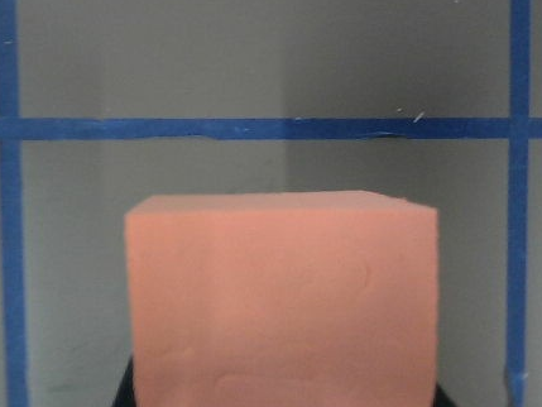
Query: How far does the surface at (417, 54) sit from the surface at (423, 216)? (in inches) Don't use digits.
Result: seven inches
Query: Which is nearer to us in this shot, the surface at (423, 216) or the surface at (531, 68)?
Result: the surface at (423, 216)
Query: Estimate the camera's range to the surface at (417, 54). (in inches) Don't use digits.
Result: eleven inches
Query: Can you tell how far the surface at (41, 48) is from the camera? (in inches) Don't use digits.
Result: ten inches
